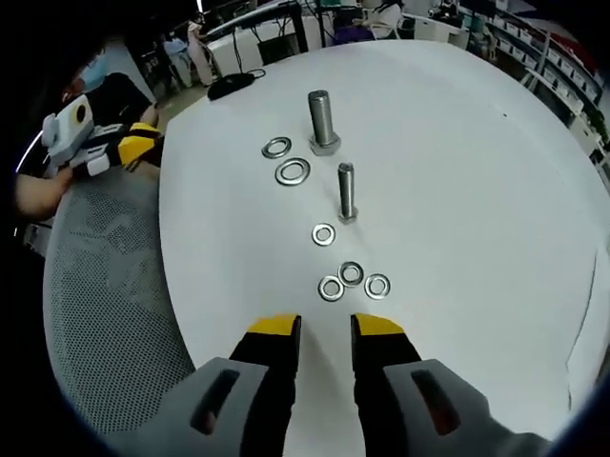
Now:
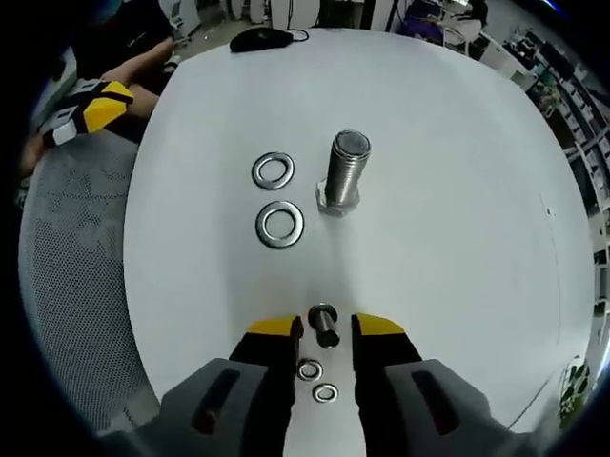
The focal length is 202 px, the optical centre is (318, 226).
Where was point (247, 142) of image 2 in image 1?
[251, 141]
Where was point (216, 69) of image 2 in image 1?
[204, 114]
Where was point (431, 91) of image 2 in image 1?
[367, 72]
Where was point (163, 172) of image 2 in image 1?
[189, 183]
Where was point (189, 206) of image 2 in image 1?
[219, 191]
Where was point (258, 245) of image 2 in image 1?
[281, 189]
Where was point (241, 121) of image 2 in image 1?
[241, 133]
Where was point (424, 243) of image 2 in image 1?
[398, 151]
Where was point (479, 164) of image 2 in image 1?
[422, 100]
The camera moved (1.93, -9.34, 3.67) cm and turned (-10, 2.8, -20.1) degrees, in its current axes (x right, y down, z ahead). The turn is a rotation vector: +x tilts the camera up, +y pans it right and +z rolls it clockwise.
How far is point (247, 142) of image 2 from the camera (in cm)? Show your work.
In image 1: (251, 141)
Lens distortion: too large to triangulate
Estimated depth ≈ 16.9 cm
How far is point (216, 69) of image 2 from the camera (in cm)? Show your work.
In image 1: (204, 114)
Lens distortion: too large to triangulate
Estimated depth ≈ 21.5 cm
